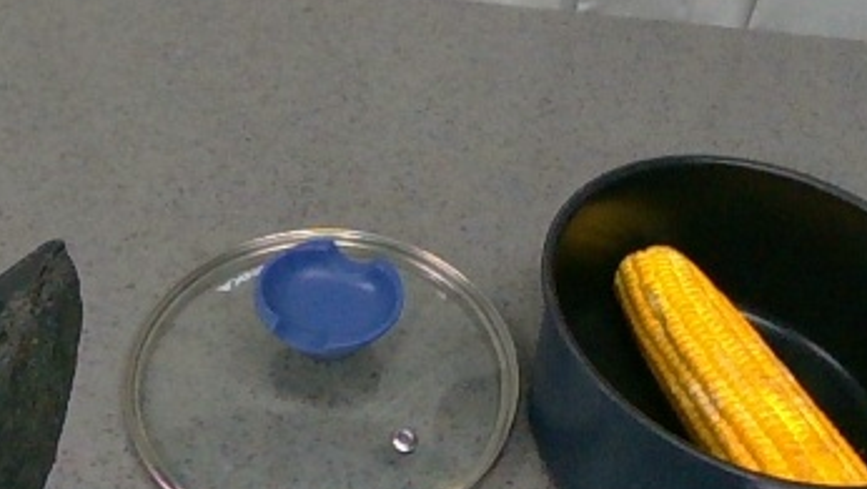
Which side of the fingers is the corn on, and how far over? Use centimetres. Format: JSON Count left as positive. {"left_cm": -11.8}
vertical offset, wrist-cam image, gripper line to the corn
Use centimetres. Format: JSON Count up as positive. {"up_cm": -21.2}
